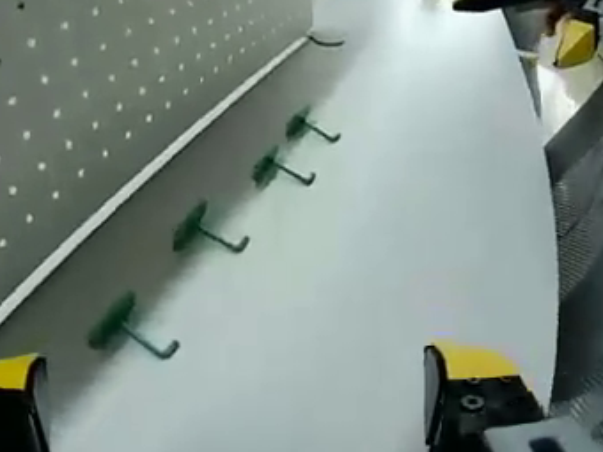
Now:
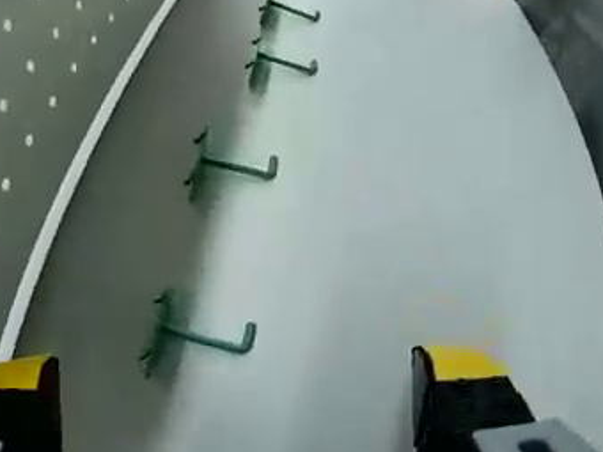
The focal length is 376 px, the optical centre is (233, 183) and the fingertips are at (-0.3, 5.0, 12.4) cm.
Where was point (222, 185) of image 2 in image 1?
[201, 245]
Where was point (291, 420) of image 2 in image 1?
[185, 415]
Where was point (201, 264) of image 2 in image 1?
[164, 292]
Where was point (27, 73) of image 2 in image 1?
[64, 148]
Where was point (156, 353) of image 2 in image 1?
[107, 335]
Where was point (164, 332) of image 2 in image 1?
[118, 324]
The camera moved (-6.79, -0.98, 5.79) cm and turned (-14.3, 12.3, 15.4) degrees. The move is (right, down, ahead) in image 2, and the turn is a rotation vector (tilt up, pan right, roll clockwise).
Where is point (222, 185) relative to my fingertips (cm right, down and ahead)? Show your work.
In image 1: (201, 245)
Lens distortion: small
Without the rotation = (201, 245) rotated by (14.3, -12.3, -15.4) degrees = (124, 169)
Parallax in x = 124 - 222 = -98 px
Pixels from centre = 124 - 233 = -109 px
Depth = (focal length * move right - pixels from centre * move ahead) / parallax = (376 * (-6.79) - (-109) * 5.79) / (-98) = (-2553.04 - (-631.11)) / (-98) = -1921.93 / (-98) = 19.6 cm
Right of the camera = (x - centre x) * depth / focal length = (222 - 233) * 19.6 / 376 = -0.6 cm
Down from the camera = (y - centre y) * depth / focal length = (185 - 183) * 19.6 / 376 = 0.1 cm
From the fingertips = (right, down, depth) - fingertips = (-0.6, 0.1, 19.6) - (-0.3, 5.0, 12.4) = (-0.3, -4.9, 7.2) cm
Is that point where the fingertips would close? no
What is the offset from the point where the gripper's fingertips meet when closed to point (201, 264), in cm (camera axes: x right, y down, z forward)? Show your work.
In image 1: (164, 292)
Lens distortion: small
Without the rotation = (164, 292) rotated by (14.3, -12.3, -15.4) degrees = (102, 225)
Parallax in x = 102 - 201 = -99 px
Pixels from centre = 102 - 233 = -131 px
Depth = (focal length * move right - pixels from centre * move ahead) / parallax = (376 * (-6.79) - (-131) * 5.79) / (-99) = (-2553.04 - (-758.49)) / (-99) = -1794.55 / (-99) = 18.1 cm
Right of the camera = (x - centre x) * depth / focal length = (201 - 233) * 18.1 / 376 = -1.5 cm
Down from the camera = (y - centre y) * depth / focal length = (264 - 183) * 18.1 / 376 = 3.9 cm
From the fingertips = (right, down, depth) - fingertips = (-1.5, 3.9, 18.1) - (-0.3, 5.0, 12.4) = (-1.2, -1.1, 5.7) cm
Is that point where the fingertips would close? no
